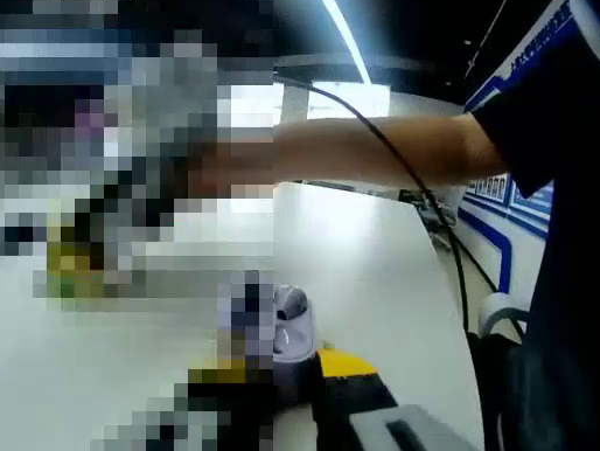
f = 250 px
Input: Please tell me the depth of the point at <473, 90> as seen from the camera.
Output: 267.7 cm
Input: How far from the camera would you say the point at <369, 348> is?
Output: 12.9 cm
Input: Find the distance between the point at <113, 363> and the camera.
Output: 8.3 cm
